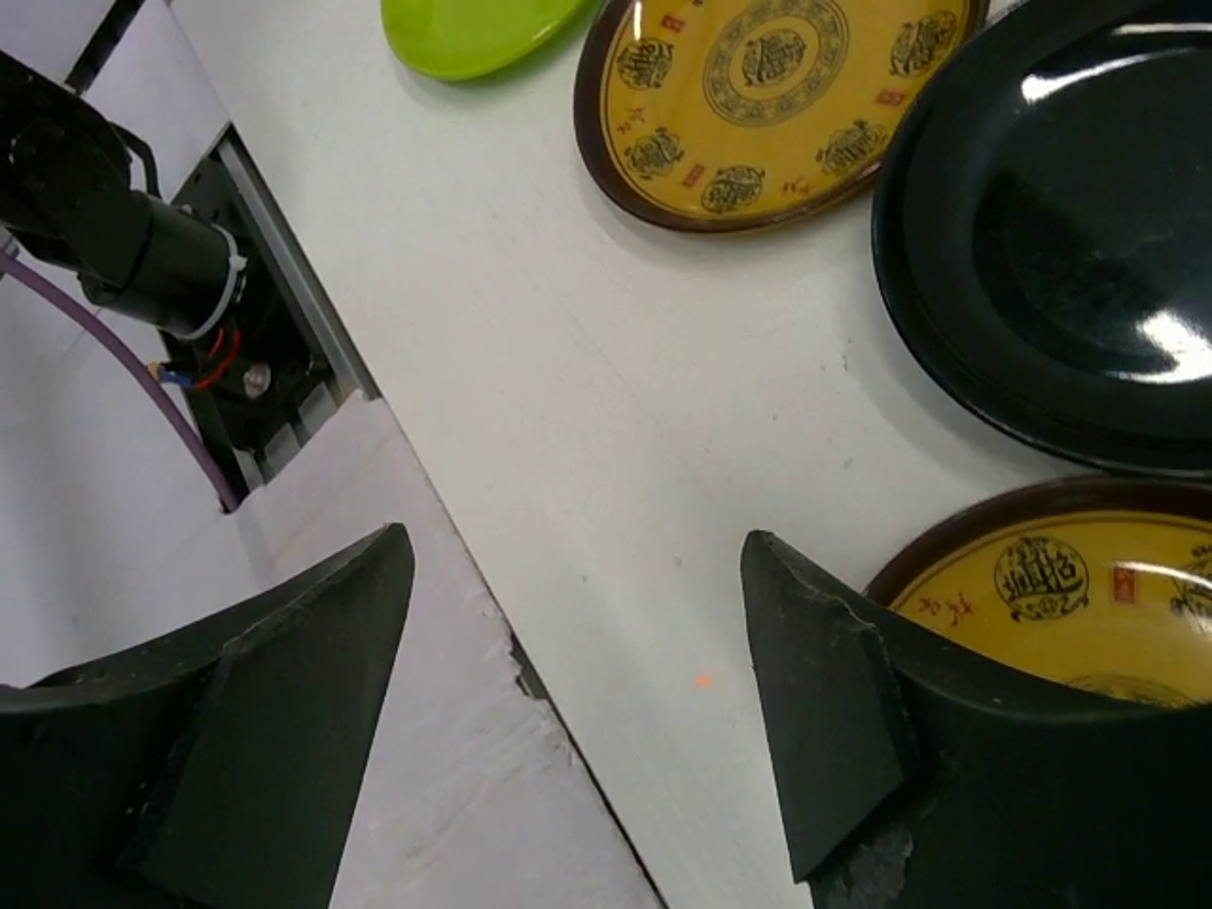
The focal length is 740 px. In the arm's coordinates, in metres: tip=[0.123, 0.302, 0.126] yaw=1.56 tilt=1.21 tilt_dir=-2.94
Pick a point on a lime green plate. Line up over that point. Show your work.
Lime green plate: pixel (447, 38)
Going straight down, the gripper lands at: (753, 597)
Offset right in the picture ≈ -0.135 m
Offset up in the picture ≈ 0.276 m
Picture right, in the arm's axes = (cos(yaw), sin(yaw)) = (cos(1.56), sin(1.56)) = (0.011, 1.000)
Picture up, in the arm's axes = (-sin(yaw), cos(yaw)) = (-1.000, 0.011)
Move = offset right × picture right + offset up × picture up = -0.135 × (0.011, 1.000) + 0.276 × (-1.000, 0.011) = (-0.277, -0.132) m
Target = tip + move = (0.123, 0.302) + (-0.277, -0.132) = (-0.154, 0.170) m
Distance to move = √((-0.277)² + (-0.132)²) = 0.307 m
Already lined up (within 0.02 m)? 0.307 ≥ 0.02, so no
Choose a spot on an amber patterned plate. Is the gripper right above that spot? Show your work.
Amber patterned plate: pixel (733, 114)
Going straight down, the gripper lands at: (753, 597)
Offset right in the picture ≈ 0.005 m (measured in the arm's xy plane; from this camera angle, the point appears left of the landing spot)
Offset up in the picture ≈ 0.178 m
Picture right, in the arm's axes = (cos(yaw), sin(yaw)) = (cos(1.56), sin(1.56)) = (0.011, 1.000)
Picture up, in the arm's axes = (-sin(yaw), cos(yaw)) = (-1.000, 0.011)
Move = offset right × picture right + offset up × picture up = 0.005 × (0.011, 1.000) + 0.178 × (-1.000, 0.011) = (-0.178, 0.007) m
Target = tip + move = (0.123, 0.302) + (-0.178, 0.007) = (-0.055, 0.309) m
Distance to move = √((-0.178)² + 0.007²) = 0.178 m
Lined up (within 0.02 m)? 0.178 ≥ 0.02, so no
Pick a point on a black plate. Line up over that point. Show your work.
Black plate: pixel (1042, 231)
Going straight down, the gripper lands at: (753, 597)
Offset right in the picture ≈ 0.096 m
Offset up in the picture ≈ 0.100 m
Picture right, in the arm's axes = (cos(yaw), sin(yaw)) = (cos(1.56), sin(1.56)) = (0.011, 1.000)
Picture up, in the arm's axes = (-sin(yaw), cos(yaw)) = (-1.000, 0.011)
Move = offset right × picture right + offset up × picture up = 0.096 × (0.011, 1.000) + 0.100 × (-1.000, 0.011) = (-0.099, 0.097) m
Target = tip + move = (0.123, 0.302) + (-0.099, 0.097) = (0.024, 0.399) m
Distance to move = √((-0.099)² + 0.097²) = 0.139 m
Already lined up (within 0.02 m)? 0.139 ≥ 0.02, so no
